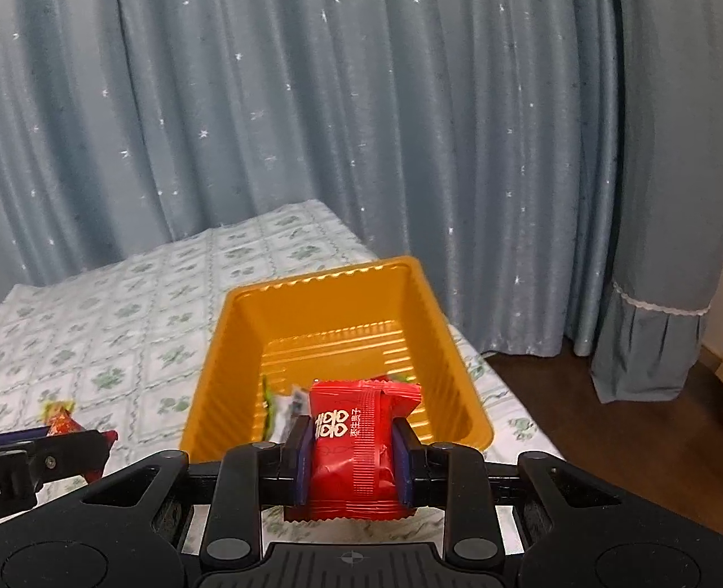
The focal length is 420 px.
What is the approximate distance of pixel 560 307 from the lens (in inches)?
52.76

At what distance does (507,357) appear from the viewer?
4.919 ft

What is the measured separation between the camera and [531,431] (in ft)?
1.017

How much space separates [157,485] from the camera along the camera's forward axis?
0.069 meters

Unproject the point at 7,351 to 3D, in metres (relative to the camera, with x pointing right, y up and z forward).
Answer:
(-0.632, -0.089, 0.552)

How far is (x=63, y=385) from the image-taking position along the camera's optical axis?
0.453 meters

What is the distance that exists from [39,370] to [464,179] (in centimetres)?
102.2

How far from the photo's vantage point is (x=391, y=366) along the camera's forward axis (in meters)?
0.413

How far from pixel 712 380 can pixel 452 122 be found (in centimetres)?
135.2

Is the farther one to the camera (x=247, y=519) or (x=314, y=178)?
(x=314, y=178)

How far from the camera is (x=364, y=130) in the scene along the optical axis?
958 millimetres

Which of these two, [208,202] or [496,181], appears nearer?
[208,202]

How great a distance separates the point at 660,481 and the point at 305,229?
121.4cm

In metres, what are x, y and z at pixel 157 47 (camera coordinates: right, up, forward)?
(-0.411, 0.515, 0.684)

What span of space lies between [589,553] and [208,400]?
31.7cm

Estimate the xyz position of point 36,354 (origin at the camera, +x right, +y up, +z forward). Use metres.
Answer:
(-0.526, -0.087, 0.529)

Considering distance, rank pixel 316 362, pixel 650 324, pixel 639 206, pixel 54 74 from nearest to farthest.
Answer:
pixel 316 362 → pixel 54 74 → pixel 639 206 → pixel 650 324

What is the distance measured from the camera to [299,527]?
24.2cm

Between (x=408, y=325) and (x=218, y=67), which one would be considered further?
(x=218, y=67)

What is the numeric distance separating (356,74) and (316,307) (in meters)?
0.671

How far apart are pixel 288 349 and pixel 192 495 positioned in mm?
383

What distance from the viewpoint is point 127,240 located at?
2.700ft

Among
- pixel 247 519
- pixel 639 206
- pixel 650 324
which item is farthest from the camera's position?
pixel 650 324
